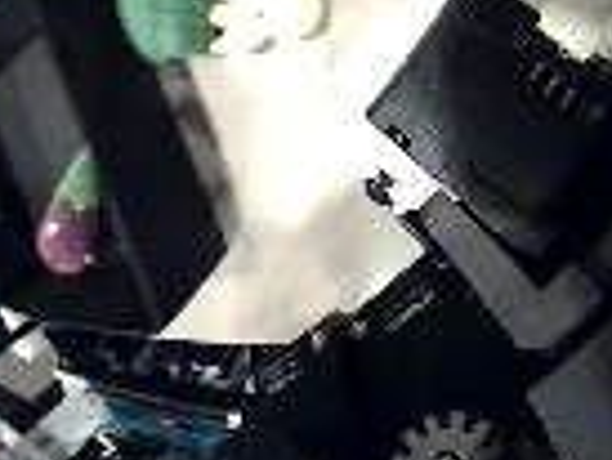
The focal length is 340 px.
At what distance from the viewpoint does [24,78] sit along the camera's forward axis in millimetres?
349

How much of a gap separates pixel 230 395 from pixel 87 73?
1.654 ft

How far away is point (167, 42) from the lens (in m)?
0.21

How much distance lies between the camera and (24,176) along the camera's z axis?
0.45 meters

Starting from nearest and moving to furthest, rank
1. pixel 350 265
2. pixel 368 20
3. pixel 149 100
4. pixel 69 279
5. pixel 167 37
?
pixel 167 37
pixel 368 20
pixel 149 100
pixel 350 265
pixel 69 279

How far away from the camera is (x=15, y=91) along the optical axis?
365 mm

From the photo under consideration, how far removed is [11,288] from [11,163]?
22.4 centimetres

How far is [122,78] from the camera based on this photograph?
25.7 cm

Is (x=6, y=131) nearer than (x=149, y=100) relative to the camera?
No

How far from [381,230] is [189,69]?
25.8cm

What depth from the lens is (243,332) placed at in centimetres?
47.4

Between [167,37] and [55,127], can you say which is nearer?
[167,37]

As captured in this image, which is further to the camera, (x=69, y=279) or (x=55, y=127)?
(x=69, y=279)

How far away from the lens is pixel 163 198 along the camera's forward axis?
11.73 inches

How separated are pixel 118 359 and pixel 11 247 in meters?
0.31

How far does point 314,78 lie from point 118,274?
370 mm

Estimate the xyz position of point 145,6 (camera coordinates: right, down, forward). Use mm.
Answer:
(-118, -164, 194)

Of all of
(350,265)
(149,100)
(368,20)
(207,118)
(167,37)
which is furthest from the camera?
(350,265)

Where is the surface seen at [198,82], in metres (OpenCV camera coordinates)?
(-0.108, -0.149, 0.311)

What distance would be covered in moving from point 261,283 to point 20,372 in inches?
121.53

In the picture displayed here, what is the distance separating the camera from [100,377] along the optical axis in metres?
0.62

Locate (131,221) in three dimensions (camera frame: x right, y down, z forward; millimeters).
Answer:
(-140, -1, 255)

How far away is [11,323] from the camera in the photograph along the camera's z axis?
1.76 metres
